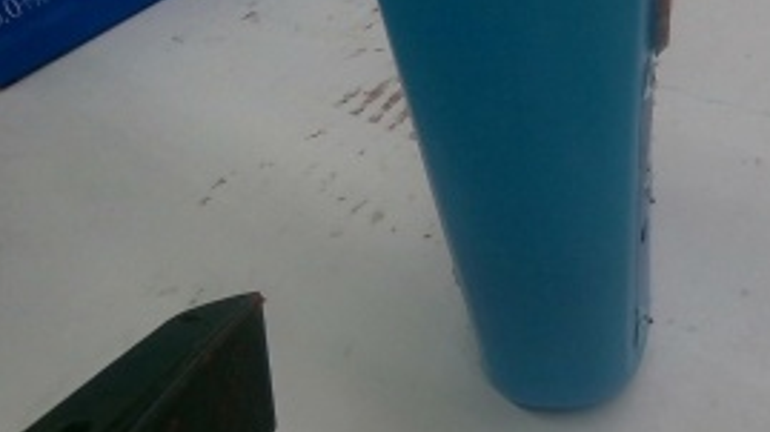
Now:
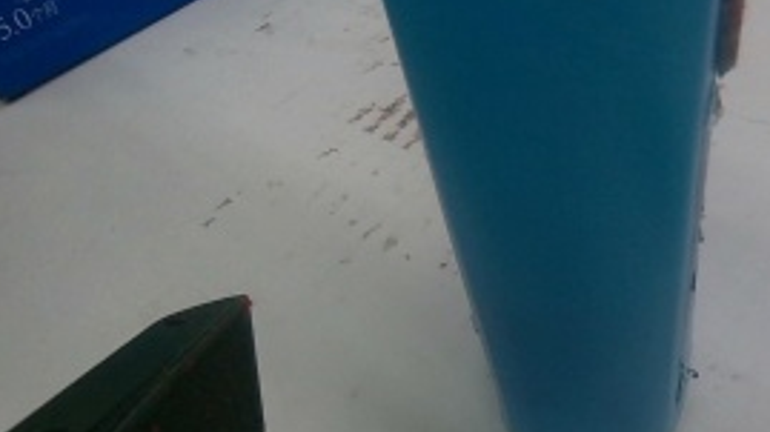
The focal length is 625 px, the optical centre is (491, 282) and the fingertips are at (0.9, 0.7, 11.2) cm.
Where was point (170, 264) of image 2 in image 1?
[169, 241]
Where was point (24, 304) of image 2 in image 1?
[26, 283]
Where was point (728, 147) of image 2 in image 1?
[688, 124]
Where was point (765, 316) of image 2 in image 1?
[718, 275]
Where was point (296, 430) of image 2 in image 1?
[295, 386]
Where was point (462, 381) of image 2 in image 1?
[445, 338]
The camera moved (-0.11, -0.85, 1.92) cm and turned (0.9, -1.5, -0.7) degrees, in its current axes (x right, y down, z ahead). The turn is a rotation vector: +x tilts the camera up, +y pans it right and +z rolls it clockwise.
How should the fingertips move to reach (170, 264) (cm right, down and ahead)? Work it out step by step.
In image 1: (169, 241)
Lens distortion: small
With the camera's turn undone = (169, 241) rotated by (-0.9, 1.5, 0.7) degrees = (190, 248)
Parallax in x = 190 - 170 = 20 px
Pixels from centre = 190 - 491 = -301 px
Depth = (focal length * move right - pixels from centre * move ahead) / parallax = (625 * (-0.11) - (-301) * 1.92) / 20 = (-68.75 - (-577.92)) / 20 = 509.17 / 20 = 25.5 cm
Right of the camera = (x - centre x) * depth / focal length = (170 - 491) * 25.5 / 625 = -13.1 cm
Down from the camera = (y - centre y) * depth / focal length = (264 - 282) * 25.5 / 625 = -0.7 cm
Offset = (right, down, depth) - fingertips = (-13.1, -0.7, 25.5) - (0.9, 0.7, 11.2) = (-14.0, -1.4, 14.3) cm
Between the fingers? no
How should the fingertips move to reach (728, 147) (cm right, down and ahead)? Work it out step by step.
In image 1: (688, 124)
Lens distortion: small
With the camera's turn undone = (688, 124) rotated by (-0.9, 1.5, 0.7) degrees = (707, 136)
Parallax in x = 707 - 728 = -21 px
Pixels from centre = 707 - 491 = 216 px
Depth = (focal length * move right - pixels from centre * move ahead) / parallax = (625 * (-0.11) - 216 * 1.92) / (-21) = (-68.75 - 414.72) / (-21) = -483.47 / (-21) = 23.0 cm
Right of the camera = (x - centre x) * depth / focal length = (728 - 491) * 23.0 / 625 = 8.7 cm
Down from the camera = (y - centre y) * depth / focal length = (147 - 282) * 23.0 / 625 = -5.0 cm
Offset = (right, down, depth) - fingertips = (8.7, -5.0, 23.0) - (0.9, 0.7, 11.2) = (7.8, -5.7, 11.8) cm
Between the fingers? no
